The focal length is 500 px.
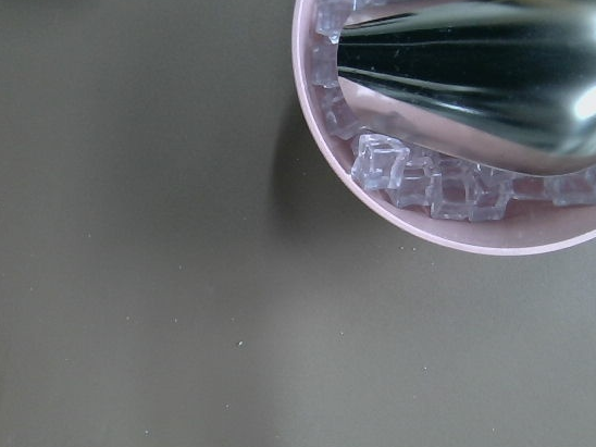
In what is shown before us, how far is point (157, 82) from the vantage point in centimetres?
33.7

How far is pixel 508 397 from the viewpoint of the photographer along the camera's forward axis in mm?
335

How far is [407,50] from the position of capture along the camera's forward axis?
0.785 feet

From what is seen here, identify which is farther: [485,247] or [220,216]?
[220,216]

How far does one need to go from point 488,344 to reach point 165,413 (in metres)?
0.223

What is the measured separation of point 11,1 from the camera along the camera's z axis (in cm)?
33.8

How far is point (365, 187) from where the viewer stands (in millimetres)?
266

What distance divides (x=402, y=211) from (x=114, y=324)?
20.6 centimetres

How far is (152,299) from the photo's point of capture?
0.338 metres

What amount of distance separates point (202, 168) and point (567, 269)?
0.825ft

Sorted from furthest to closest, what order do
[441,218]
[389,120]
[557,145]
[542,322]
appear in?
[542,322], [441,218], [389,120], [557,145]

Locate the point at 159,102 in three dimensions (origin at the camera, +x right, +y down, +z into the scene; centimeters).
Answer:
(-9.3, -8.1, 33.7)

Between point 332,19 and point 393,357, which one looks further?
point 393,357

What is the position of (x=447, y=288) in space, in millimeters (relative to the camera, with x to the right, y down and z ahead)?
(100, 44, 335)

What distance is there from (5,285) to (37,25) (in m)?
0.177

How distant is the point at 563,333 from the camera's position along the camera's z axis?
334 millimetres

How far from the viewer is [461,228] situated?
27.3 cm

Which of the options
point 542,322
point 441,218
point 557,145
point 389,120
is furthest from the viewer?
point 542,322

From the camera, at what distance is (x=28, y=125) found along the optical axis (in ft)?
1.110

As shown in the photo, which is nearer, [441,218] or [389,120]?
[389,120]

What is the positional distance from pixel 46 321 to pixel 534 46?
1.090 ft

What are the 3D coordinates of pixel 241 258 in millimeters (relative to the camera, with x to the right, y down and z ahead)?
(-38, 23, 337)

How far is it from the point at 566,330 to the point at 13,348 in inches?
14.69
